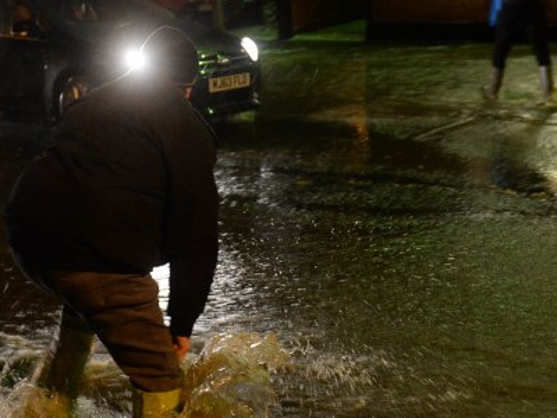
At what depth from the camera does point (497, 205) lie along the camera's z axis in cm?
795

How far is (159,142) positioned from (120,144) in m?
0.13

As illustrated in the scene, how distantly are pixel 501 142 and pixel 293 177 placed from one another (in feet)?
6.38

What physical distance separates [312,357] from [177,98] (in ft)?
5.84

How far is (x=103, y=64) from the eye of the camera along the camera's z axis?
10815mm

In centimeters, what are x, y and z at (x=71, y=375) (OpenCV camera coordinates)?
(-78, 63, 461)

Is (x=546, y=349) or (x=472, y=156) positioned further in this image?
(x=472, y=156)

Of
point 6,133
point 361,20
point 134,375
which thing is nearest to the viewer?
point 134,375

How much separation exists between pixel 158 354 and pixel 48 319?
2296mm

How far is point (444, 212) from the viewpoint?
788 centimetres

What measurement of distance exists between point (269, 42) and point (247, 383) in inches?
600

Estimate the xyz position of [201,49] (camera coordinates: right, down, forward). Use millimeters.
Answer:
(-748, -1554, 11347)

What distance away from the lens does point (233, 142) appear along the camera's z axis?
10.9 meters

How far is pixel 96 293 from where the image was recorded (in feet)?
13.4

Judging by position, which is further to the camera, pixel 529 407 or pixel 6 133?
pixel 6 133

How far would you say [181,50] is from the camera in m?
4.09

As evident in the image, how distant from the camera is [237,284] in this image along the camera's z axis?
6654 millimetres

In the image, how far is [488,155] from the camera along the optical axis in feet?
31.1

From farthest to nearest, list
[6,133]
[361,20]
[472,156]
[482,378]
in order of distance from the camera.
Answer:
[361,20] → [6,133] → [472,156] → [482,378]

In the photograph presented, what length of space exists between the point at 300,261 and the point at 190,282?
3.01 m

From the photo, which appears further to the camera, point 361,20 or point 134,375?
point 361,20

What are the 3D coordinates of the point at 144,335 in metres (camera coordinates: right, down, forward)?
(-0.46, 0.44, 4.17)

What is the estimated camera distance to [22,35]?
11405 millimetres
